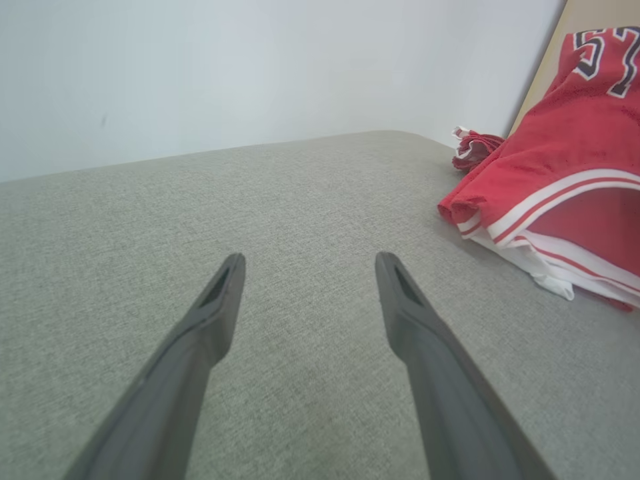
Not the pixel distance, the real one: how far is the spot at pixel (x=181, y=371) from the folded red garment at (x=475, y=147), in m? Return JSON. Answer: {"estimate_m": 0.387}
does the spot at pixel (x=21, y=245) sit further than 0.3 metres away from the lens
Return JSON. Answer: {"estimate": false}
